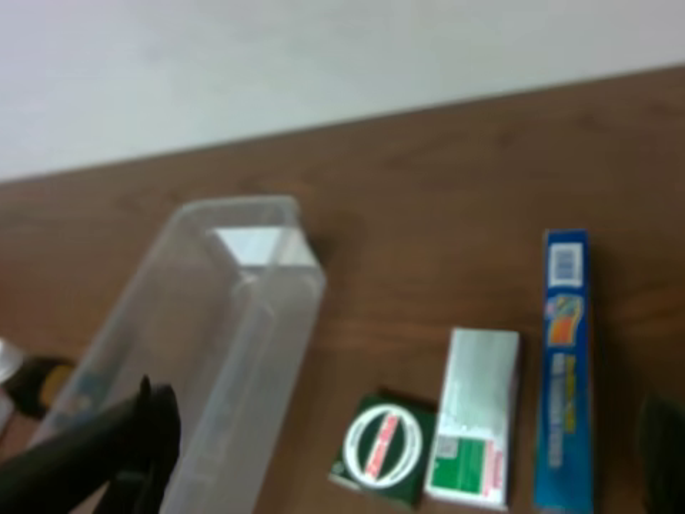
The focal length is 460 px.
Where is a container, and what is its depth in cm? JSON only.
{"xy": [206, 329], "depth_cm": 45.5}
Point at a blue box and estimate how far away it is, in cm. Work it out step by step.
Location: (564, 477)
Edges: (541, 371), (590, 371)
Span in pixels = 590 - 541 = 49 px
Physical span ≈ 2.4 cm
Depth = focal length * physical span / span in pixels = 460 * 2.4 / 49 = 22.5 cm
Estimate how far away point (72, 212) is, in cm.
66.2
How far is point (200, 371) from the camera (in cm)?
43.3
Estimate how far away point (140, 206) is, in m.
0.626
